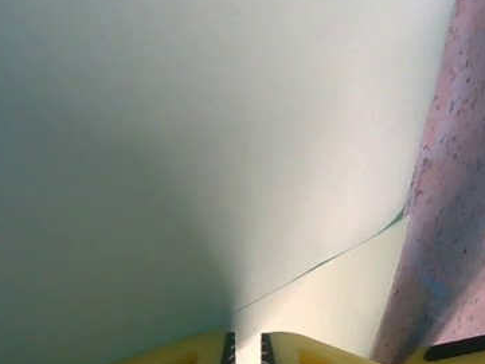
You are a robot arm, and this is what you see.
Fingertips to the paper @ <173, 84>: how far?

approximately 5 centimeters

